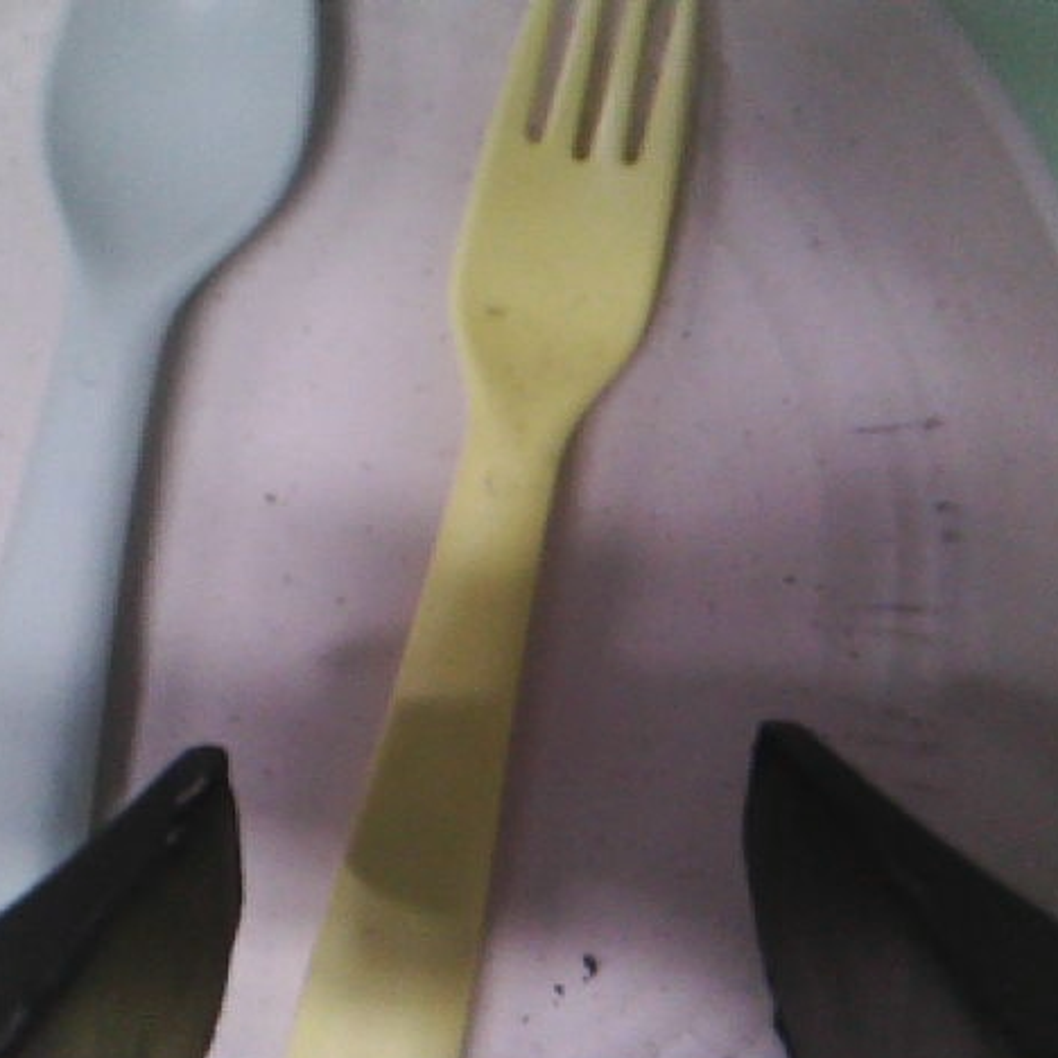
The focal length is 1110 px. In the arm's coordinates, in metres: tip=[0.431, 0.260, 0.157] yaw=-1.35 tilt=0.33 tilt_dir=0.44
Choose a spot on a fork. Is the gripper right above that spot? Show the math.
Fork: at (570, 209)
Going straight down, the gripper lands at: (529, 753)
Gap right in the picture ≈ 0.007 m
Gap up in the picture ≈ 0.068 m
Picture right, in the arm's axes = (cos(yaw), sin(yaw)) = (cos(-1.35), sin(-1.35)) = (0.219, -0.976)
Picture up, in the arm's axes = (-sin(yaw), cos(yaw)) = (0.976, 0.219)
Move = gap right × picture right + gap up × picture up = 0.007 × (0.219, -0.976) + 0.068 × (0.976, 0.219) = (0.068, 0.008) m
Goal = tip + move = (0.431, 0.260) + (0.068, 0.008) = (0.499, 0.268) m
Distance to move = √(0.068² + 0.008²) = 0.068 m
Lined up (within 0.02 m)? 0.068 ≥ 0.02, so no
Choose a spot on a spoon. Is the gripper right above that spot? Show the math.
Spoon: at (179, 100)
Going straight down, the gripper lands at: (529, 753)
Gap right in the picture ≈ -0.039 m
Gap up in the picture ≈ 0.082 m
Picture right, in the arm's axes = (cos(yaw), sin(yaw)) = (cos(-1.35), sin(-1.35)) = (0.219, -0.976)
Picture up, in the arm's axes = (-sin(yaw), cos(yaw)) = (0.976, 0.219)
Move = gap right × picture right + gap up × picture up = -0.039 × (0.219, -0.976) + 0.082 × (0.976, 0.219) = (0.071, 0.056) m
Goal = tip + move = (0.431, 0.260) + (0.071, 0.056) = (0.502, 0.316) m
Distance to move = √(0.071² + 0.056²) = 0.090 m
Lined up (within 0.02 m)? 0.090 ≥ 0.02, so no
